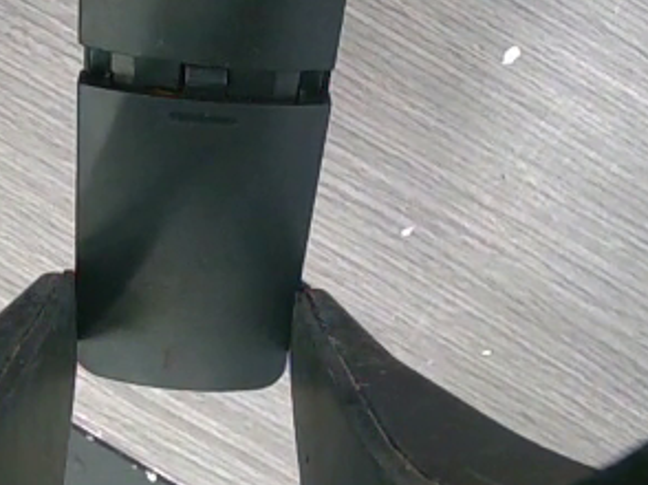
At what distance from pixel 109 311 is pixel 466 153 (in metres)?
0.153

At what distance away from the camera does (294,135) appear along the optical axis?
133 millimetres

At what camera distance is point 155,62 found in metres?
0.126

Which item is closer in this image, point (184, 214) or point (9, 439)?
point (9, 439)

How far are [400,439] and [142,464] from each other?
0.828 ft

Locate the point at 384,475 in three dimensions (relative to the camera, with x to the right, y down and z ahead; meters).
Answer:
(0.005, 0.019, 0.072)

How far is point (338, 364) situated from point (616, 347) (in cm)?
20.6

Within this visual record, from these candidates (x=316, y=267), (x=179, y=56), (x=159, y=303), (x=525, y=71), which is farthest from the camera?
(x=316, y=267)

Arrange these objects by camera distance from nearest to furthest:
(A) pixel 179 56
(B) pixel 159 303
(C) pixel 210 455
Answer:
(A) pixel 179 56, (B) pixel 159 303, (C) pixel 210 455

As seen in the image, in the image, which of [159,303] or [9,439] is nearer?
[9,439]

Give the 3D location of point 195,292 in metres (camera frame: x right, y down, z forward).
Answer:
(-0.022, 0.008, 0.143)

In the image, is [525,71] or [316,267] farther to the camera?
[316,267]

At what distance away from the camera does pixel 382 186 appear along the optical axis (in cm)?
27.4

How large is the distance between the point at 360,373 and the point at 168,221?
0.047 meters

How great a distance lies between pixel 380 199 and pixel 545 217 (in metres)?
0.050

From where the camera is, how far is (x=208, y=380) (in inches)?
5.99

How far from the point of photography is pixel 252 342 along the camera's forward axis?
5.87 inches

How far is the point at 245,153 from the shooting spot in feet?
0.433

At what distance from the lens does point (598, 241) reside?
0.913 ft

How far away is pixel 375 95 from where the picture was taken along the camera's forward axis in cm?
26.4

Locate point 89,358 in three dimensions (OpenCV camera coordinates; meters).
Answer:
(-0.041, 0.020, 0.148)

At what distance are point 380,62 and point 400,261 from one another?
0.064m

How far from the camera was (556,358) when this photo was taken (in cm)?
29.3
